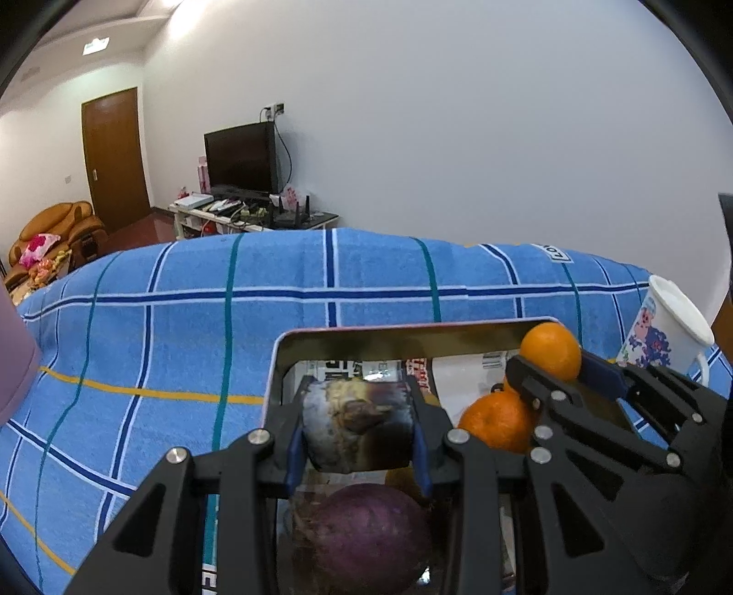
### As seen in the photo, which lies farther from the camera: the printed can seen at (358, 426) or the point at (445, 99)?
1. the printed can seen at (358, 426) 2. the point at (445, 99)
2

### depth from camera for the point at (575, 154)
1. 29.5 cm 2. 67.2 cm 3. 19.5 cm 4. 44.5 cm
2

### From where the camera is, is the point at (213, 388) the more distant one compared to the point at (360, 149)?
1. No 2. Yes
1

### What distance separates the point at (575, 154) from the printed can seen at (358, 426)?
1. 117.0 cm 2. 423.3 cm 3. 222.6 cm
1

